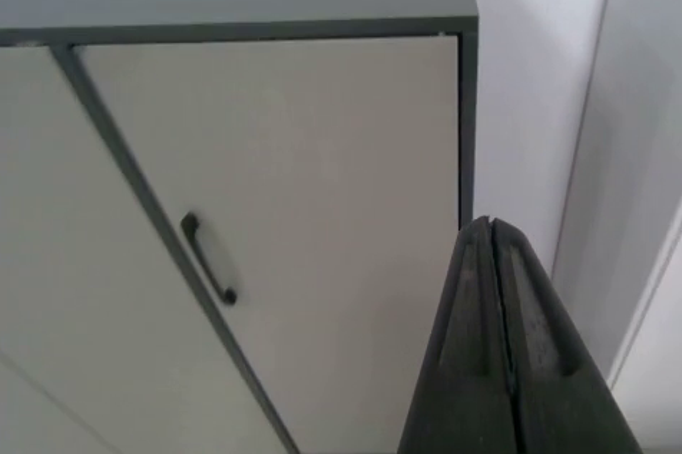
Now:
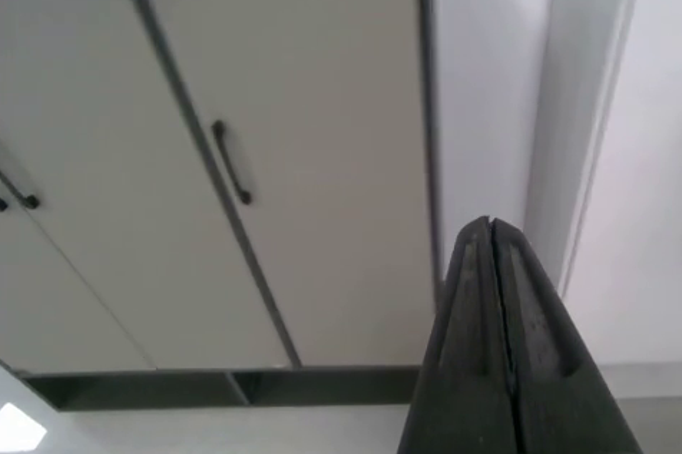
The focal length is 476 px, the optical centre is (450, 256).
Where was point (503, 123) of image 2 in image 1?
[534, 174]
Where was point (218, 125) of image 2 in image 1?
[190, 220]
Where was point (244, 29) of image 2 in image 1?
[220, 108]
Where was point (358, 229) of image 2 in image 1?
[371, 329]
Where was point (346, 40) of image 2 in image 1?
[360, 122]
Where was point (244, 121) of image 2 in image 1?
[224, 215]
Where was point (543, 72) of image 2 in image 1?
[586, 119]
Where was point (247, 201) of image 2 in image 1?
[231, 301]
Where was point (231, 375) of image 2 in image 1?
out of view
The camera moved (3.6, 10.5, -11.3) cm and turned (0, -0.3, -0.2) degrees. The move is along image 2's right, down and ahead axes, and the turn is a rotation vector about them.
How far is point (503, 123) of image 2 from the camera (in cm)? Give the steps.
Match in image 1: (534, 174)
Lens distortion: small
With the camera's turn undone = (534, 174) rotated by (0, 0.3, 0.2) degrees = (537, 174)
Shift in y = 174 - 123 = 51 px
Pixels from centre = 174 - 256 = -82 px
Depth = (focal length · move down - pixels from centre · move ahead) / shift = (476 · 10.5 - (-82) · (-11.3)) / 51 = (4998 - 926.6) / 51 = 4071.4 / 51 = 79.8 cm
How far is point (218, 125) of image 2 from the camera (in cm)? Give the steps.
Match in image 1: (190, 220)
Lens distortion: small
With the camera's turn undone = (190, 220) rotated by (0, 0.3, 0.2) degrees = (193, 219)
Shift in y = 219 - 125 = 94 px
Pixels from centre = 219 - 256 = -37 px
Depth = (focal length · move down - pixels from centre · move ahead) / shift = (476 · 10.5 - (-37) · (-11.3)) / 94 = (4998 - 418.1) / 94 = 4579.9 / 94 = 48.7 cm
